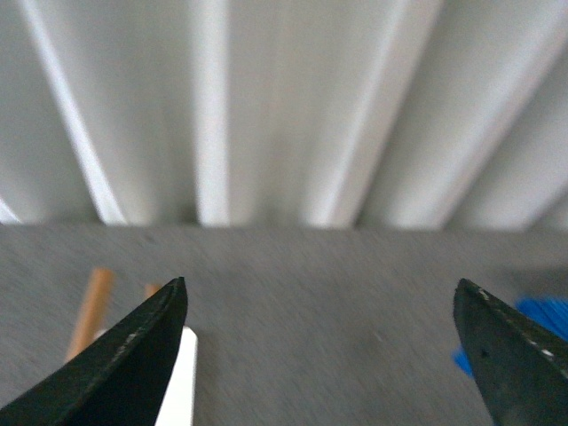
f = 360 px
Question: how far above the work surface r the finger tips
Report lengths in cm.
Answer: about 31.2 cm

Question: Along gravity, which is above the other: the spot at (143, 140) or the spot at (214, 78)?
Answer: the spot at (214, 78)

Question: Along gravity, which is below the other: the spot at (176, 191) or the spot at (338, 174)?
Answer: the spot at (176, 191)

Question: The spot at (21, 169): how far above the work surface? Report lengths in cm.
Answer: about 8.8 cm

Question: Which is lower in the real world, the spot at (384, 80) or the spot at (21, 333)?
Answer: the spot at (21, 333)

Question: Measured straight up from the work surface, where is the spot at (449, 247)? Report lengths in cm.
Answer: about 0.0 cm

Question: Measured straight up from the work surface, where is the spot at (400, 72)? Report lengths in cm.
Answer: about 26.0 cm

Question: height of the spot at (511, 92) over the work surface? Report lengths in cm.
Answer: about 25.5 cm

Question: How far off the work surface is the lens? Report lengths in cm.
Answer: about 39.8 cm

